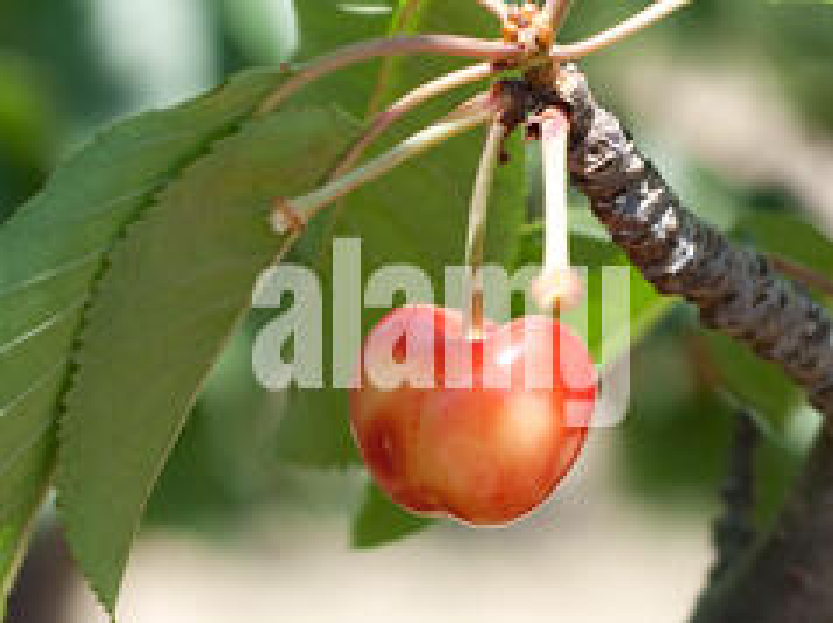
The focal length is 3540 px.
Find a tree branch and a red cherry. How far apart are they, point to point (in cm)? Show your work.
Tree branch: at (722, 271), depth ~ 32.8 cm
Red cherry: at (470, 411), depth ~ 31.5 cm
Gap in the image plane ~ 2.7 cm
Depth gap = 32.8 - 31.5 = 1.3 cm
Distance = sqrt(gap in the image plane**2 + depth gap**2) = sqrt(2.7**2 + 1.3**2) = 3.0 cm
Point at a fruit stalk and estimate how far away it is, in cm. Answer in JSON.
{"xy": [481, 225], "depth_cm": 32.3}
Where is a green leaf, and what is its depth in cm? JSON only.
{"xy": [173, 323], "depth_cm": 32.7}
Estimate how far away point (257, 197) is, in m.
0.331
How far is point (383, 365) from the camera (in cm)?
32.3
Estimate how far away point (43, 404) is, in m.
0.325
